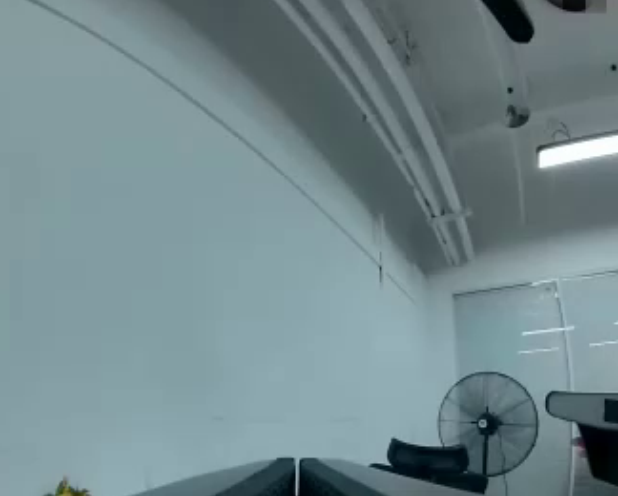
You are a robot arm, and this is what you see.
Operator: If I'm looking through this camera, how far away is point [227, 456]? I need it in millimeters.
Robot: Close to 699 mm.
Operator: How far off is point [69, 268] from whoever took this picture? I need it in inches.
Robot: It's about 21.5 in away.
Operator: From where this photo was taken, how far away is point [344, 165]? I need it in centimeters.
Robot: Its depth is about 200.9 cm.
